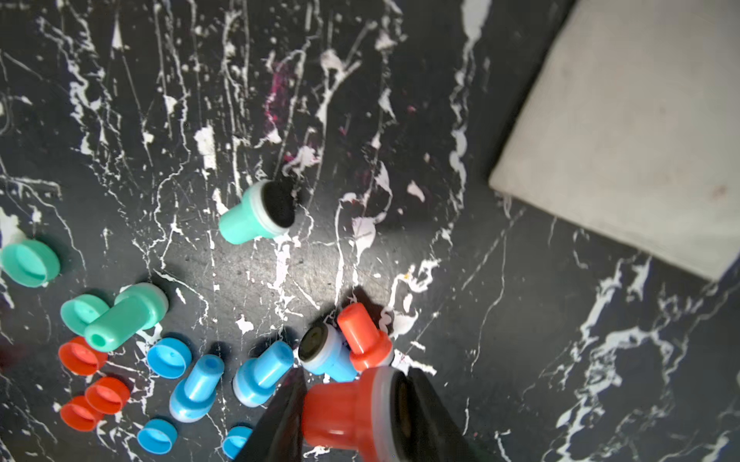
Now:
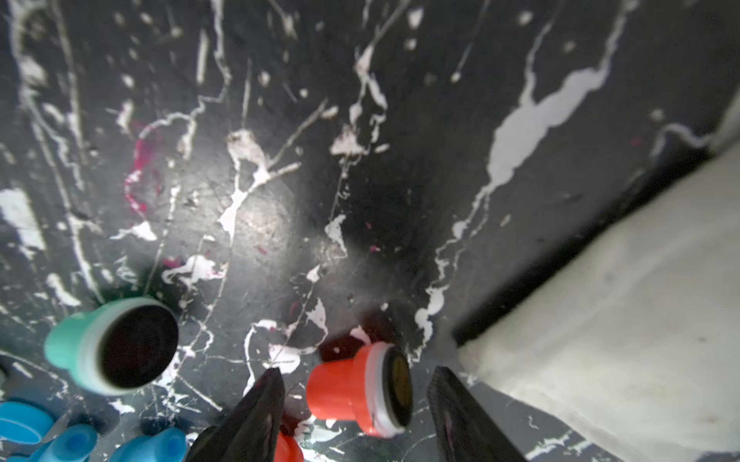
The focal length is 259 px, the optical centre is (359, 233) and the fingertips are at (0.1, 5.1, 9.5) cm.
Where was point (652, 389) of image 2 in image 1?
[658, 178]
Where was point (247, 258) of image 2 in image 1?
[334, 139]
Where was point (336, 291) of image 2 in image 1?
[392, 152]
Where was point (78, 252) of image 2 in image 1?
[234, 165]
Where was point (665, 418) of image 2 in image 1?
[682, 206]
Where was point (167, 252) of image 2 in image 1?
[286, 149]
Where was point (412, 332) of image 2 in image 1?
[451, 177]
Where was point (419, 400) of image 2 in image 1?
[474, 255]
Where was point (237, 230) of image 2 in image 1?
[328, 119]
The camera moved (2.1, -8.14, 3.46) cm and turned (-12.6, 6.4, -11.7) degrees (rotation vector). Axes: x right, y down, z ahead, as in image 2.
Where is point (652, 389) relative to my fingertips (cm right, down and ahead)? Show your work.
In image 1: (658, 178)
Lens distortion: small
With the camera's turn undone = (658, 178) rotated by (12.6, -6.4, 11.7) degrees = (619, 182)
Parallax in y = 182 - 389 = -207 px
Pixels from centre = 182 - 233 = -51 px
Depth = (focal length * move down - pixels from centre * move ahead) / parallax = (259 * (-8.14) - (-51) * 3.46) / (-207) = (-2108.26 - (-176.46)) / (-207) = -1931.8 / (-207) = 9.3 cm
Right of the camera ~ 10.6 cm
Down from the camera ~ 5.2 cm
From the fingertips = (right, down, depth) - fingertips = (10.6, 5.2, 9.3) - (0.1, 5.1, 9.5) = (10.5, 0.1, -0.2) cm
Would closing now pinch that exact spot? no
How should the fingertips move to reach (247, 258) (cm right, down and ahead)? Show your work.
In image 1: (334, 139)
Lens distortion: small
With the camera's turn undone = (334, 139) rotated by (12.6, -6.4, 11.7) degrees = (328, 59)
Parallax in y = 59 - 258 = -199 px
Pixels from centre = 59 - 233 = -174 px
Depth = (focal length * move down - pixels from centre * move ahead) / parallax = (259 * (-8.14) - (-174) * 3.46) / (-199) = (-2108.26 - (-602.04)) / (-199) = -1506.22 / (-199) = 7.6 cm
Right of the camera = (x - centre x) * depth / focal length = (247 - 359) * 7.6 / 259 = -3.3 cm
Down from the camera = (y - centre y) * depth / focal length = (258 - 233) * 7.6 / 259 = 0.7 cm
From the fingertips = (right, down, depth) - fingertips = (-3.3, 0.7, 7.6) - (0.1, 5.1, 9.5) = (-3.4, -4.4, -1.9) cm
Would closing now pinch that exact spot? no
